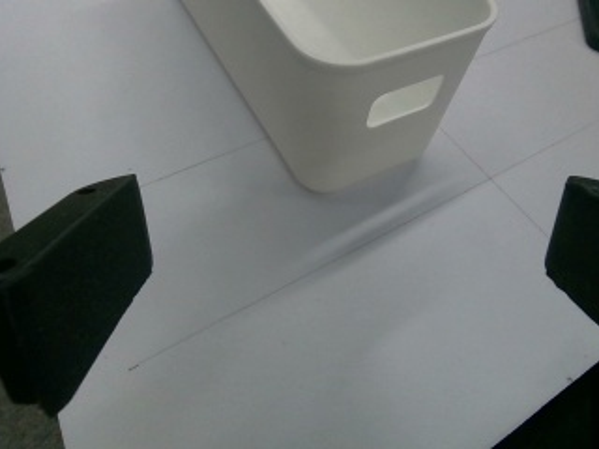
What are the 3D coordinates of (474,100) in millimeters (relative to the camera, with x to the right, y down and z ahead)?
(123, -88, 279)

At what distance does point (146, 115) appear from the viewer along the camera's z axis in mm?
262

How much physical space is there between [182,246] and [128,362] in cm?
6.0

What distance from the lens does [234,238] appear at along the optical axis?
0.216m

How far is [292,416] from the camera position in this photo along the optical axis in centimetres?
17.2

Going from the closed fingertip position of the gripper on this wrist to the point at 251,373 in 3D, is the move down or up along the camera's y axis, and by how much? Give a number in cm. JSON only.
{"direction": "down", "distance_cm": 7.0}

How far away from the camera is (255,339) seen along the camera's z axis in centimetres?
18.8

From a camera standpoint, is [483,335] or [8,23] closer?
[483,335]

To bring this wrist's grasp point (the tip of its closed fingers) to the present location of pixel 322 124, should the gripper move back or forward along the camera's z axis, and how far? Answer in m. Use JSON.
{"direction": "forward", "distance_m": 0.069}

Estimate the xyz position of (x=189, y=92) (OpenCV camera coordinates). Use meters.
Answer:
(-0.072, -0.088, 0.274)

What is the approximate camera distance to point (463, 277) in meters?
0.206

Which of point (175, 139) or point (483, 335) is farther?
point (175, 139)

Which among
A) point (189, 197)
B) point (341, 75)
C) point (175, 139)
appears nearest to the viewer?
point (341, 75)

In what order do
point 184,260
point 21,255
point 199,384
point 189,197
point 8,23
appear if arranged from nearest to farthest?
1. point 21,255
2. point 199,384
3. point 184,260
4. point 189,197
5. point 8,23

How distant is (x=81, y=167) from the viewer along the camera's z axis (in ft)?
0.781

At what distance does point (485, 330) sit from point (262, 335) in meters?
0.107

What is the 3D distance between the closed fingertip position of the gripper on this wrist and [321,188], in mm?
117

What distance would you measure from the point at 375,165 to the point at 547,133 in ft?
0.436

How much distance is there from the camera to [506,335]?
0.626 ft

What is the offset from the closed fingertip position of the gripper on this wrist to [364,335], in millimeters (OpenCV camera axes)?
(20, 57, 83)

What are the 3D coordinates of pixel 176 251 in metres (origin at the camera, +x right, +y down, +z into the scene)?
(-0.062, 0.014, 0.211)

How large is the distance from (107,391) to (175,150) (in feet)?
0.445

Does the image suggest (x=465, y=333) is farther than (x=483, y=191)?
No

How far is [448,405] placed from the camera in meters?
0.174

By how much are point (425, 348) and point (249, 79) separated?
0.173 meters

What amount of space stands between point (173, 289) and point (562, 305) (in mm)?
196

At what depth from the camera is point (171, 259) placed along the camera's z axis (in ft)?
0.685
